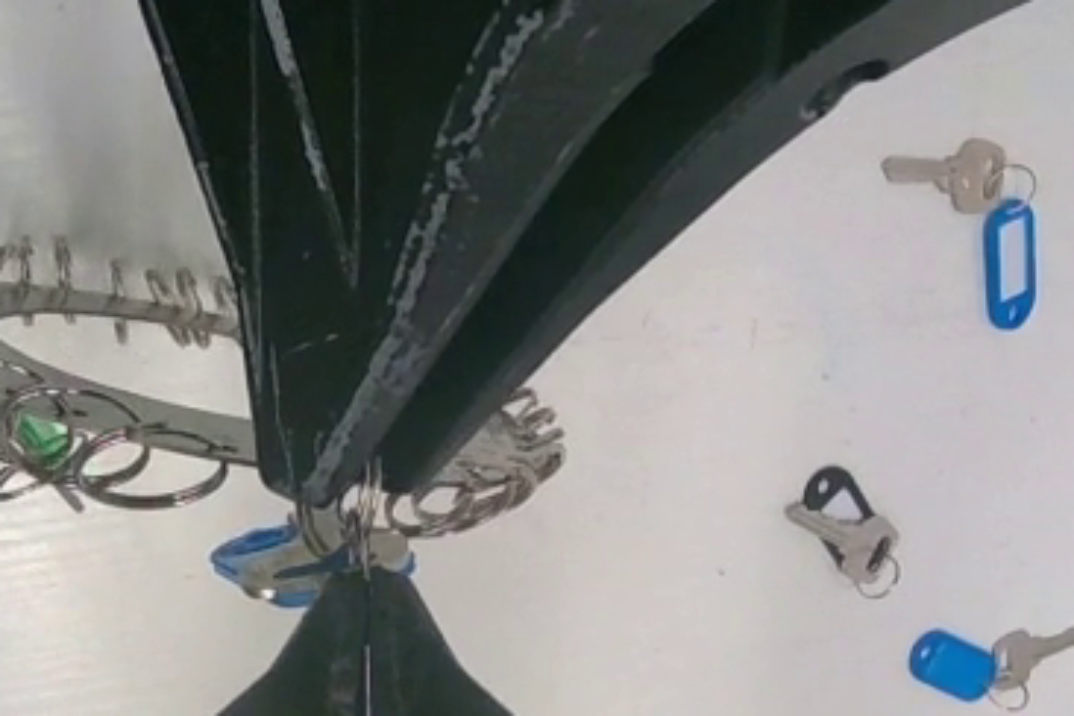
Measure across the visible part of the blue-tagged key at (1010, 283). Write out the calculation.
Physical span ≈ 4.8 cm
Endpoints: (1007, 200), (1013, 329)
Span in pixels = sqrt((1013 - 1007)^2 + (329 - 200)^2) = 129 px
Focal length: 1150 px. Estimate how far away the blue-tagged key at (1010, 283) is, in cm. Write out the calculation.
Depth = focal length * physical span / span in pixels = 1150 * 4.8 / 129 = 42.8 cm
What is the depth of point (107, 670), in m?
0.333
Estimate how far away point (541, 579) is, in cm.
37.7
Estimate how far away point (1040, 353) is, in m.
0.433
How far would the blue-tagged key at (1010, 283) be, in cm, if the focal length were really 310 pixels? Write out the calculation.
Depth = focal length * physical span / span in pixels = 310 * 4.8 / 129 = 11.5 cm
